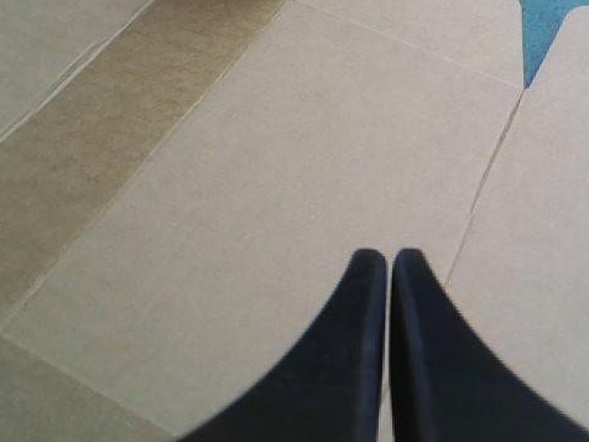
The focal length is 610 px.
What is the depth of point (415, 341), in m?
0.09
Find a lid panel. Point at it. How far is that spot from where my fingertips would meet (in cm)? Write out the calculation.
Where the fingertips would meet: pixel (387, 292), depth ~ 12.2 cm
Lid panel: pixel (322, 186), depth ~ 35.1 cm
Ahead = object depth - fingertip depth = 35.1 - 12.2 = 22.9 cm
Right of the fingertips ~ -3.5 cm
Down from the fingertips ~ -0.1 cm
Straight-line distance = sqrt(ahead**2 + right**2 + down**2) = sqrt(22.9**2 + (-3.5)**2 + (-0.1)**2) = 23.2 cm
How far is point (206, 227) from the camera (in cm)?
33.1
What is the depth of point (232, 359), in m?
0.29
